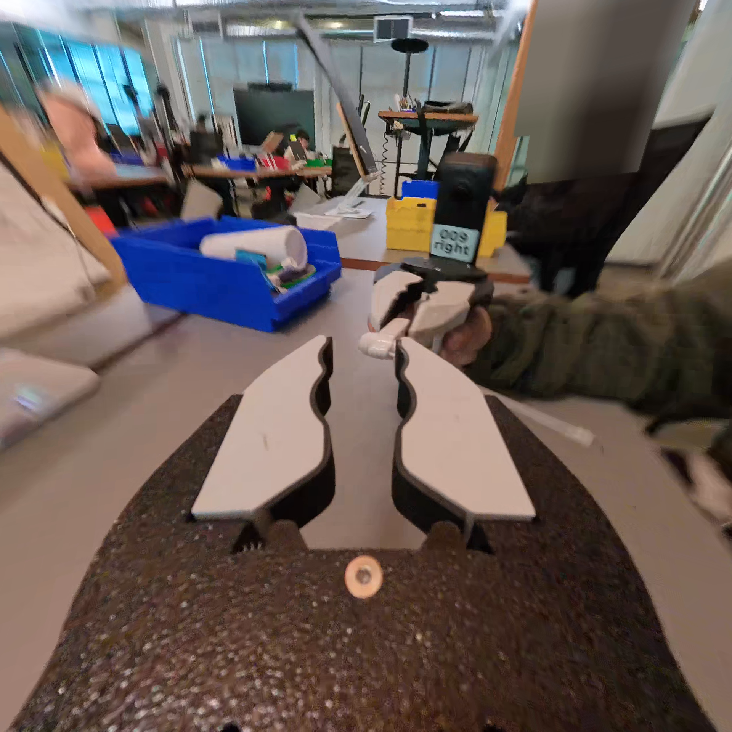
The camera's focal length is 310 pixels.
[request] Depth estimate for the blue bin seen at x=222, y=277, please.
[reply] The estimated depth of the blue bin seen at x=222, y=277 from the camera is 40.6 centimeters.
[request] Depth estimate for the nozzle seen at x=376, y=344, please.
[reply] The estimated depth of the nozzle seen at x=376, y=344 from the camera is 15.3 centimeters.
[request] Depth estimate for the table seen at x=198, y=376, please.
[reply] The estimated depth of the table seen at x=198, y=376 from the camera is 35.3 centimeters.
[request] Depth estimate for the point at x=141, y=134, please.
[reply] The estimated depth of the point at x=141, y=134 from the camera is 373.8 centimeters.
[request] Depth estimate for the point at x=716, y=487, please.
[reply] The estimated depth of the point at x=716, y=487 from the camera is 26.9 centimeters.
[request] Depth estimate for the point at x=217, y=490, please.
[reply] The estimated depth of the point at x=217, y=490 from the camera is 6.6 centimeters.
